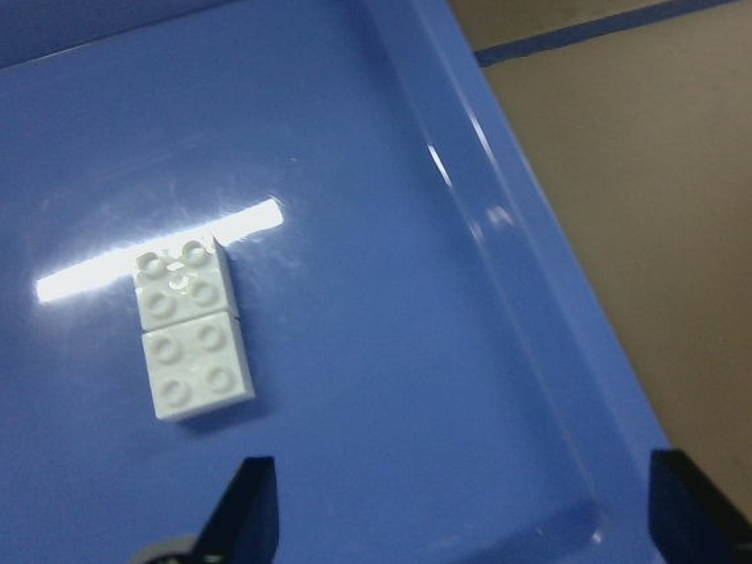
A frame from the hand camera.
The fingertips would draw level with the blocks after a forward move of 6.9cm.
In the plane normal to the approach direction, the tool must move to align with the blocks by 9.5cm to the left and 1.9cm up.
